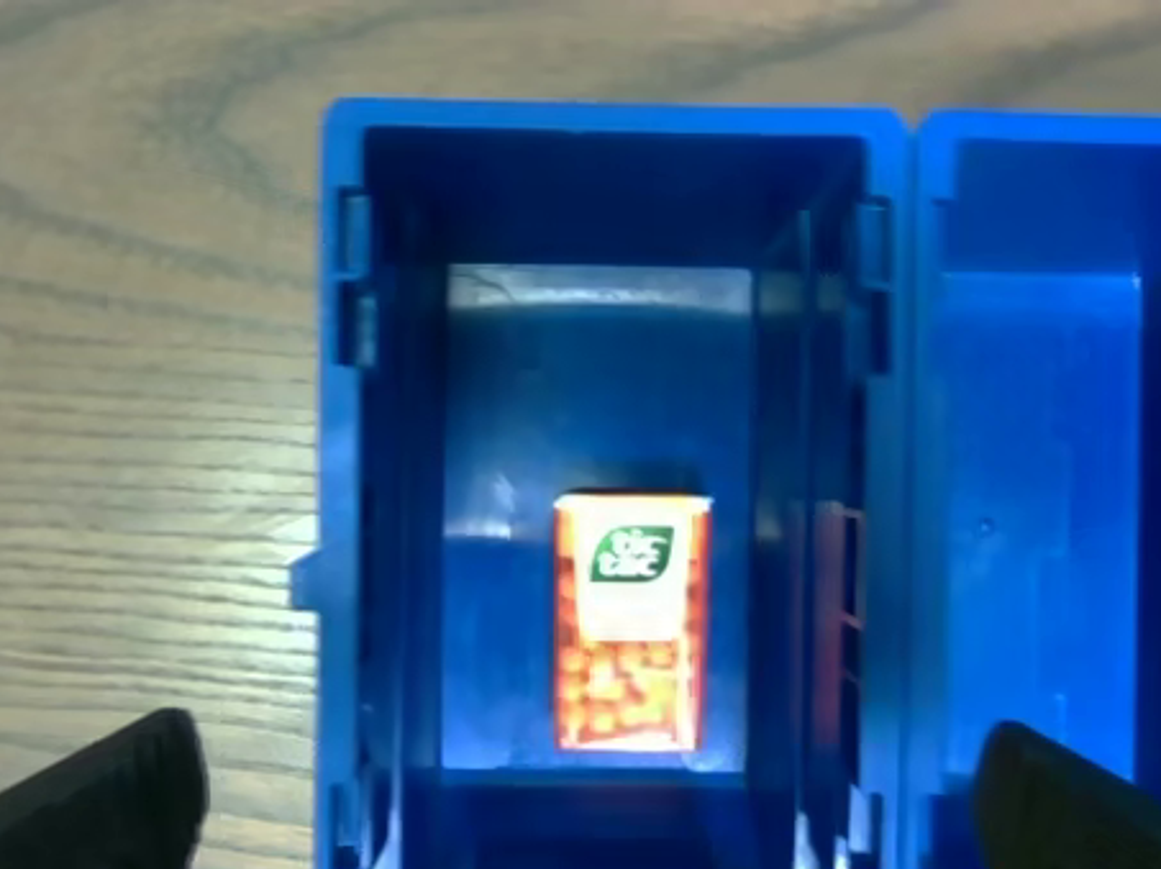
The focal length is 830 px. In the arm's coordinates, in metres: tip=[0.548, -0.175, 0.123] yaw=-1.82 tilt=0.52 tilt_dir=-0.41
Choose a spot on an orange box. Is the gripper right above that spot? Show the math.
Orange box: at (631, 537)
Spot straight below the gripper: (562, 646)
Error right in the picture ≈ 0.014 m
Error up in the picture ≈ 0.024 m
Picture right, in the arm's axes = (cos(yaw), sin(yaw)) = (cos(-1.82), sin(-1.82)) = (-0.247, -0.969)
Picture up, in the arm's axes = (-sin(yaw), cos(yaw)) = (0.969, -0.247)
Move = error right × picture right + error up × picture up = 0.014 × (-0.247, -0.969) + 0.024 × (0.969, -0.247) = (0.020, -0.019) m
Goal = tip + move = (0.548, -0.175) + (0.020, -0.019) = (0.568, -0.194) m
Length of the move = √(0.020² + (-0.019)²) = 0.028 m
Lined up (within 0.02 m)? 0.028 ≥ 0.02, so no
